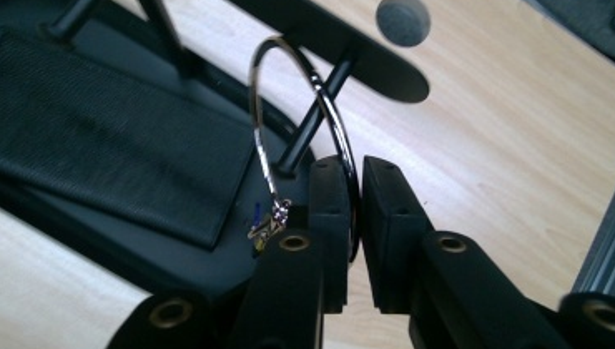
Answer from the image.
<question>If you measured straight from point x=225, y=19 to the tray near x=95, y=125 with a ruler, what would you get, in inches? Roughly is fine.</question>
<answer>5</answer>
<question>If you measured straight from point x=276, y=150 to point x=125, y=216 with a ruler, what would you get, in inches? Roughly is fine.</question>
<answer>5</answer>
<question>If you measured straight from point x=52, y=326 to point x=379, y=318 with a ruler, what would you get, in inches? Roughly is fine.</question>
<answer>9</answer>
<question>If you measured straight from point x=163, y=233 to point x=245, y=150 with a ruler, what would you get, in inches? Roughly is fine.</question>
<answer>3</answer>
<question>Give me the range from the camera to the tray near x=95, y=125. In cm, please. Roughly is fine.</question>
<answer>25</answer>
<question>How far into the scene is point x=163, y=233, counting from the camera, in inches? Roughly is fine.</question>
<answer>10</answer>
